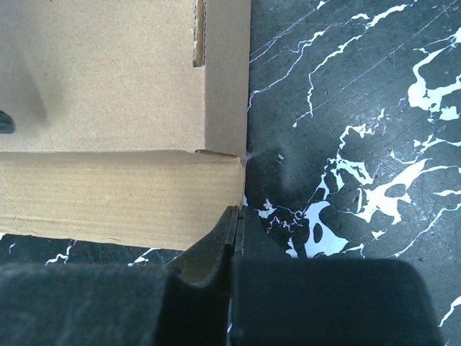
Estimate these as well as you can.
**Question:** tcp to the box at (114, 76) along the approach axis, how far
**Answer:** 1.0 inches

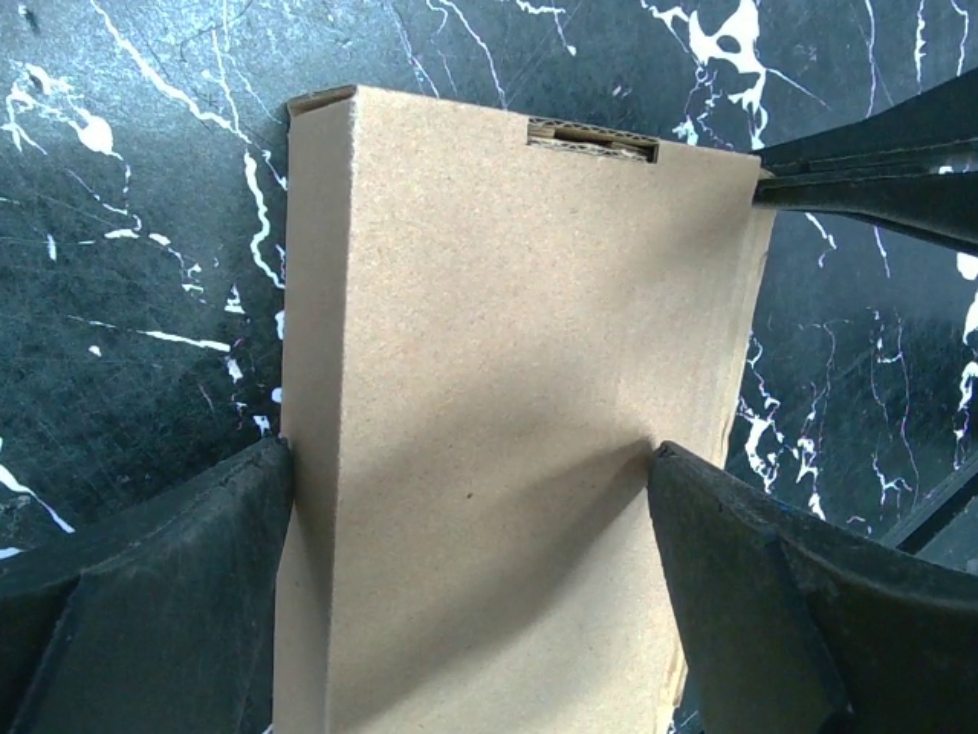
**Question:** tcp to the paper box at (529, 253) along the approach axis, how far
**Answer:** 0.5 inches

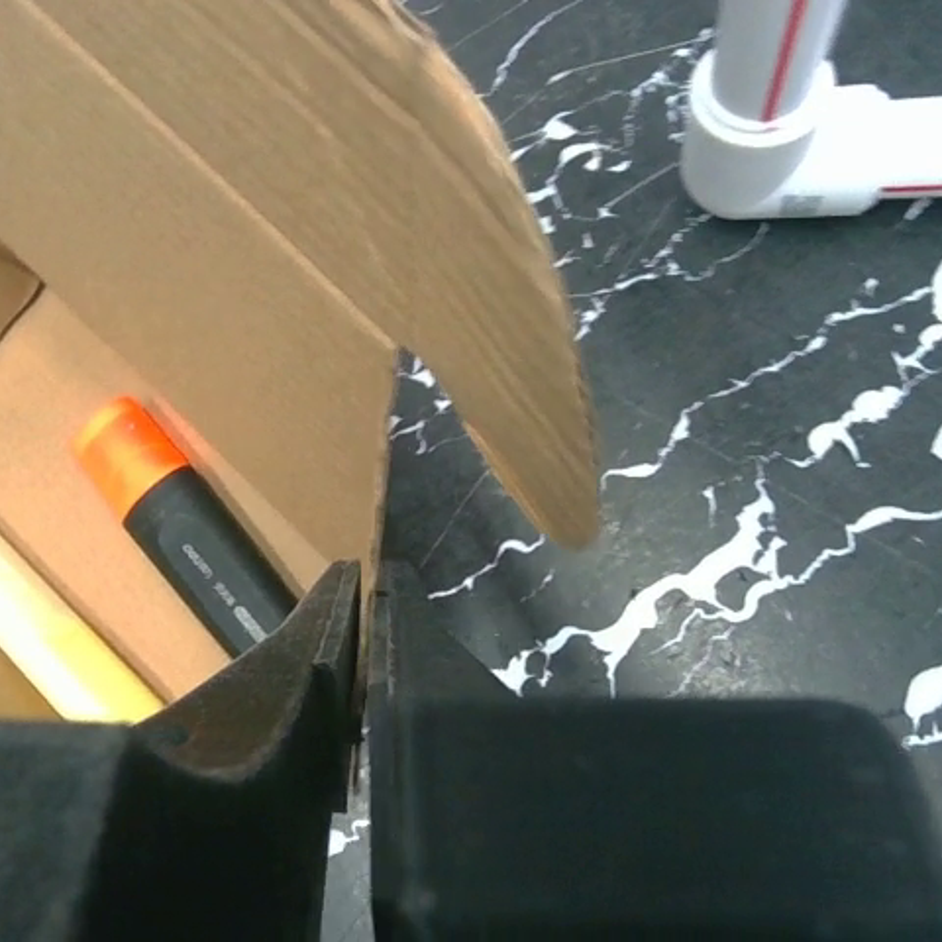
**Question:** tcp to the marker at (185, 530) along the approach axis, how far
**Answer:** 2.6 inches

